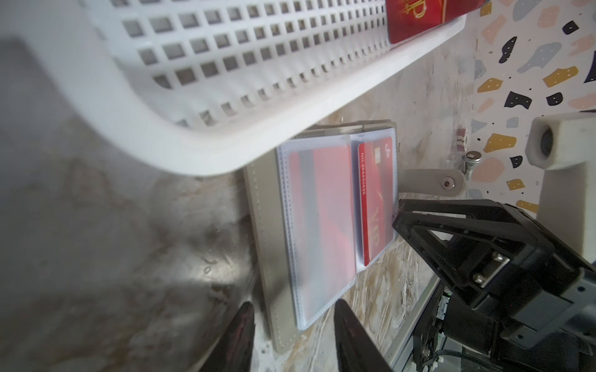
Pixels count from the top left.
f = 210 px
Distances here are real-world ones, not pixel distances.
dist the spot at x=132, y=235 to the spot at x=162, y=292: 24mm
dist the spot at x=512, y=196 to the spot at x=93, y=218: 712mm
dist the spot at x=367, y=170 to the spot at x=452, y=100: 308mm
